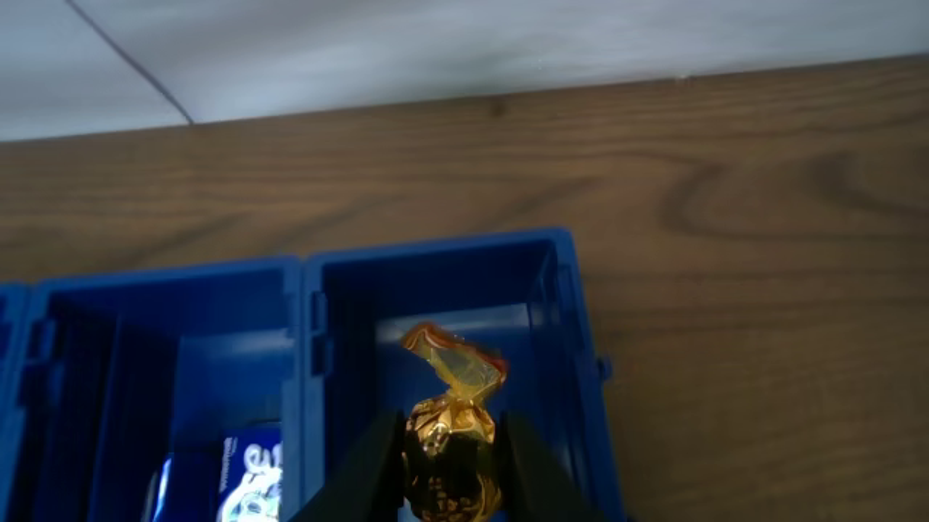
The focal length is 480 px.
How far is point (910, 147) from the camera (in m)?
0.284
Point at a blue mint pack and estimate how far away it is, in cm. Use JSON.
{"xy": [250, 473], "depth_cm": 19.6}
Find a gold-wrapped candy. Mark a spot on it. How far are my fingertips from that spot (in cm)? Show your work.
Where the fingertips would meet: at (463, 411), depth ≈ 9.9 cm
Gold-wrapped candy: at (453, 480), depth ≈ 8.3 cm
Forward = object depth - fingertip depth = 8.3 - 9.9 = -1.6 cm
Right of the fingertips ≈ -0.2 cm
Down from the fingertips ≈ 0.7 cm
Straight-line distance = √(forward² + right² + down²) = √((-1.6)² + (-0.2)² + 0.7²) = 1.8 cm
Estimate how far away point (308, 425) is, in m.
0.156
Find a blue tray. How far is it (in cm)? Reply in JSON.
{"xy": [491, 284], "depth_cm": 21.5}
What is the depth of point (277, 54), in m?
0.246
